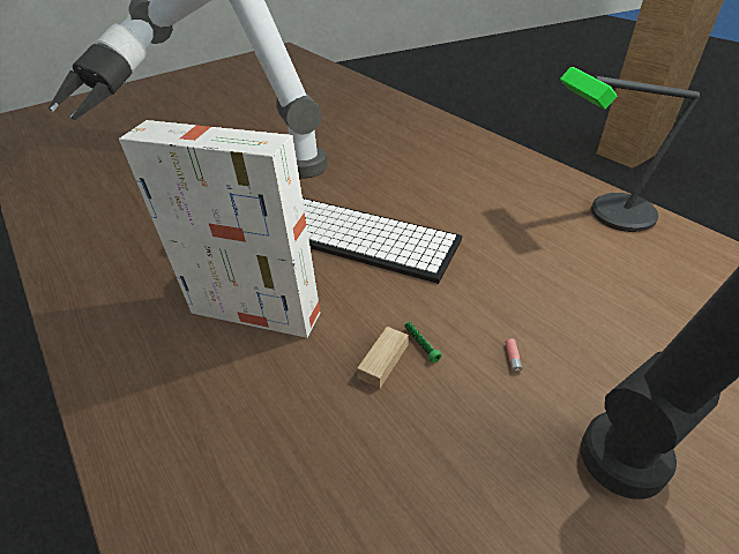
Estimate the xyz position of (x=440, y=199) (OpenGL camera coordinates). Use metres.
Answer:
(0.147, 0.161, -0.990)

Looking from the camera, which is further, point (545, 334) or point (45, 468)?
point (45, 468)

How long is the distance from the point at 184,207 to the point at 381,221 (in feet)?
1.300

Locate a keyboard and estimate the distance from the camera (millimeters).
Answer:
(380, 240), 866 millimeters

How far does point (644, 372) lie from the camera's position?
47.2 cm

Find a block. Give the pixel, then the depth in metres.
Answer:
[382, 357], 0.660 metres

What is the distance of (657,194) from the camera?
229.1 cm

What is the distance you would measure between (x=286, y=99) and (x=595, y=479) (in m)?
0.841

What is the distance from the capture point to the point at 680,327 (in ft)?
2.328

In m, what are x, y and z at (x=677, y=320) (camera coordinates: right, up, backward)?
(0.463, -0.065, -0.720)

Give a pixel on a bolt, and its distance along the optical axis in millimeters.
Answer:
(424, 343), 689 millimeters

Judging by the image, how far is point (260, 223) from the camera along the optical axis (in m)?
0.593

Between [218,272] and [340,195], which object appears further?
[340,195]

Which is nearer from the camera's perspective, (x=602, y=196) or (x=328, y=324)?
(x=328, y=324)

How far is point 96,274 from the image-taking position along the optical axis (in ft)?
2.804

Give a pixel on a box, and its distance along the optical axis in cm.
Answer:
(229, 221), 60.6 cm

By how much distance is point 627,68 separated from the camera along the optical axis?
2279mm

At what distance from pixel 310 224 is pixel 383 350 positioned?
34.4 cm

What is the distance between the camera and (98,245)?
0.919 meters

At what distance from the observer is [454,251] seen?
0.845 metres

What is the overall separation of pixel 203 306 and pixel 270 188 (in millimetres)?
286
